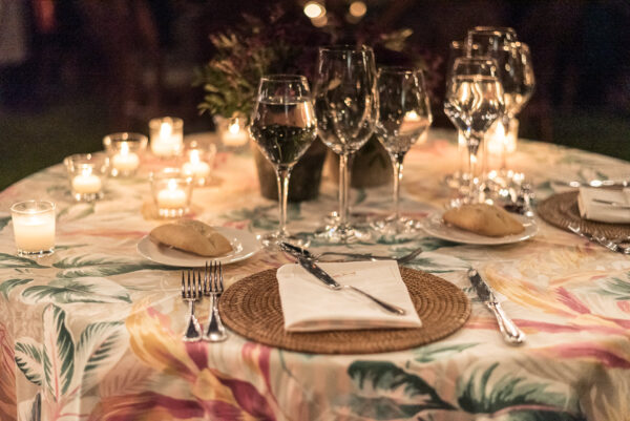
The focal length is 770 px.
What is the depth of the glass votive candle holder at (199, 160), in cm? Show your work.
Opposite edges: (199, 141), (199, 186)
Physical size across the line of sight ≈ 11.9 cm
Apparent size = 186 - 141 = 45 px
Depth = focal length × physical size / apparent size = 770 × 11.9 / 45 = 203.6 cm
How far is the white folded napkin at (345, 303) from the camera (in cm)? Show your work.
Opposite edges: (279, 299), (410, 295)
Physical size across the line of sight ≈ 19.9 cm
Apparent size = √((410 - 279)² + (299 - 295)²) = 131 px
Depth = focal length × physical size / apparent size = 770 × 19.9 / 131 = 117.0 cm
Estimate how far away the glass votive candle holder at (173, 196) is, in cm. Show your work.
Opposite edges: (170, 168), (170, 219)
Physical size across the line of sight ≈ 11.5 cm
Apparent size = 219 - 168 = 51 px
Depth = focal length × physical size / apparent size = 770 × 11.5 / 51 = 173.6 cm
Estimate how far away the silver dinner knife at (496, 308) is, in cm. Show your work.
Opposite edges: (466, 272), (519, 343)
Physical size across the line of sight ≈ 13.7 cm
Apparent size = √((519 - 466)² + (343 - 272)²) = 89 px
Depth = focal length × physical size / apparent size = 770 × 13.7 / 89 = 118.5 cm
